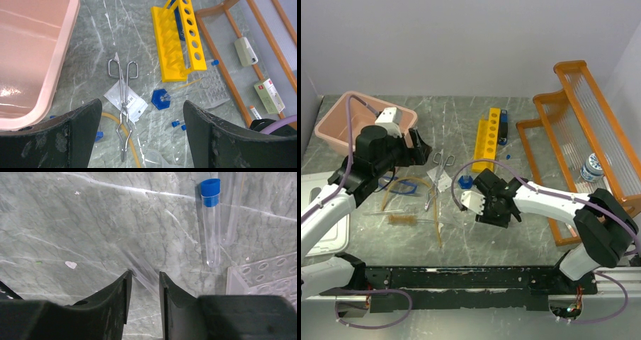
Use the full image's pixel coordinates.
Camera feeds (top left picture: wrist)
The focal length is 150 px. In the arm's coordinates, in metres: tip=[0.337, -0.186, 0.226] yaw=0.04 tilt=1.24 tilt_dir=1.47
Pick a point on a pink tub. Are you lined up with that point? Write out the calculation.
Pink tub: at (53, 70)
Spot straight below the gripper: (108, 121)
Offset right in the image ≈ -0.094 m
Offset up in the image ≈ 0.042 m
Image right, in the arm's axes = (cos(yaw), sin(yaw)) = (cos(0.04), sin(0.04)) = (0.999, 0.040)
Image up, in the arm's axes = (-sin(yaw), cos(yaw)) = (-0.040, 0.999)
Move = offset right × image right + offset up × image up = -0.094 × (0.999, 0.040) + 0.042 × (-0.040, 0.999) = (-0.096, 0.038) m
Goal = tip + move = (0.337, -0.186) + (-0.096, 0.038) = (0.241, -0.148) m
Length of the move = √((-0.096)² + 0.038²) = 0.103 m
Lined up (within 0.02 m)? 0.103 ≥ 0.02, so no
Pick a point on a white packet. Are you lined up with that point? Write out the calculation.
White packet: at (136, 106)
Spot straight below the gripper: (108, 121)
Offset right in the image ≈ 0.062 m
Offset up in the image ≈ 0.036 m
Image right, in the arm's axes = (cos(yaw), sin(yaw)) = (cos(0.04), sin(0.04)) = (0.999, 0.040)
Image up, in the arm's axes = (-sin(yaw), cos(yaw)) = (-0.040, 0.999)
Move = offset right × image right + offset up × image up = 0.062 × (0.999, 0.040) + 0.036 × (-0.040, 0.999) = (0.060, 0.038) m
Goal = tip + move = (0.337, -0.186) + (0.060, 0.038) = (0.397, -0.148) m
Length of the move = √(0.060² + 0.038²) = 0.071 m
Lined up (within 0.02 m)? 0.071 ≥ 0.02, so no
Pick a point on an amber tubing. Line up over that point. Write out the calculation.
Amber tubing: at (132, 148)
Spot straight below the gripper: (108, 121)
Offset right in the image ≈ 0.058 m
Offset up in the image ≈ -0.058 m
Image right, in the arm's axes = (cos(yaw), sin(yaw)) = (cos(0.04), sin(0.04)) = (0.999, 0.040)
Image up, in the arm's axes = (-sin(yaw), cos(yaw)) = (-0.040, 0.999)
Move = offset right × image right + offset up × image up = 0.058 × (0.999, 0.040) + (-0.058) × (-0.040, 0.999) = (0.060, -0.056) m
Goal = tip + move = (0.337, -0.186) + (0.060, -0.056) = (0.397, -0.242) m
Length of the move = √(0.060² + (-0.056)²) = 0.082 m
Lined up before the move (within 0.02 m)? 0.082 ≥ 0.02, so no
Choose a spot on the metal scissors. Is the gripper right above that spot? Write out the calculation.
Metal scissors: at (123, 104)
Spot straight below the gripper: (108, 121)
Offset right in the image ≈ 0.031 m
Offset up in the image ≈ 0.040 m
Image right, in the arm's axes = (cos(yaw), sin(yaw)) = (cos(0.04), sin(0.04)) = (0.999, 0.040)
Image up, in the arm's axes = (-sin(yaw), cos(yaw)) = (-0.040, 0.999)
Move = offset right × image right + offset up × image up = 0.031 × (0.999, 0.040) + 0.040 × (-0.040, 0.999) = (0.029, 0.041) m
Goal = tip + move = (0.337, -0.186) + (0.029, 0.041) = (0.366, -0.145) m
Length of the move = √(0.029² + 0.041²) = 0.050 m
Lined up (within 0.02 m)? 0.050 ≥ 0.02, so no
